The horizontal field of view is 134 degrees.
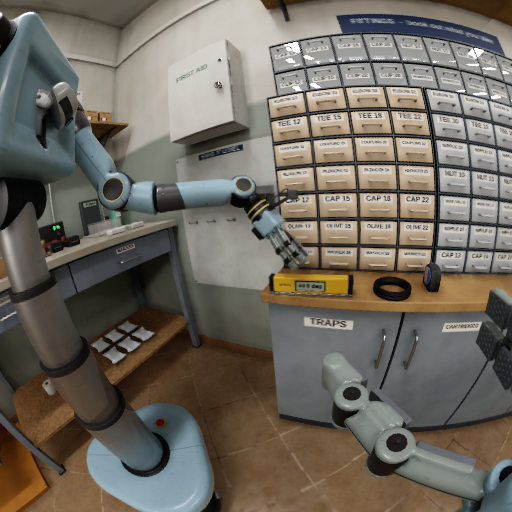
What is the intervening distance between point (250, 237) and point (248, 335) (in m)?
0.619

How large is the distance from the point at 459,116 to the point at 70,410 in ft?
6.235

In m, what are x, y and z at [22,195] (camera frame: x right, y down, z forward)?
(-0.413, -0.107, 0.215)

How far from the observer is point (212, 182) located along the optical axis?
0.497 metres

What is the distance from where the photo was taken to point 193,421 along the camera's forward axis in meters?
0.627

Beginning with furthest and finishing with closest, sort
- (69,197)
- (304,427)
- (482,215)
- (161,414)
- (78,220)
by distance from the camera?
1. (78,220)
2. (69,197)
3. (304,427)
4. (161,414)
5. (482,215)

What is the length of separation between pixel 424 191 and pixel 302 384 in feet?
2.487

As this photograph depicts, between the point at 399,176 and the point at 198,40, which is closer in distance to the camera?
the point at 399,176

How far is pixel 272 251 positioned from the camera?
1024mm

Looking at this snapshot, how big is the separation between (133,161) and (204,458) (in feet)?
5.466

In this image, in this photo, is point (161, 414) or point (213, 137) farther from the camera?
point (213, 137)

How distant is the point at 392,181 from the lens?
52.9cm

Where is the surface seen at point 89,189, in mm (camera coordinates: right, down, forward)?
(-1160, -463, 1163)

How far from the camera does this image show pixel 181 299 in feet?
4.346

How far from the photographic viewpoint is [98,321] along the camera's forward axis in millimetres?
1251

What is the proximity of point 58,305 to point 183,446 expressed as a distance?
604 mm

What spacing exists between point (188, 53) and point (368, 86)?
107.2 cm

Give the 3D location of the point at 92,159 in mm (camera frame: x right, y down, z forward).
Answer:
(-400, -236, 392)

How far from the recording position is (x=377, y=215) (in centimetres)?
58.0

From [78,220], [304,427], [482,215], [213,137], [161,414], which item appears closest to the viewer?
[482,215]

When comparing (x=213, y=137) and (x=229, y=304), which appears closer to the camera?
(x=213, y=137)

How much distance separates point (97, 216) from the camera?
116.1cm

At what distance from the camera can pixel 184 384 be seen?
109.2 cm
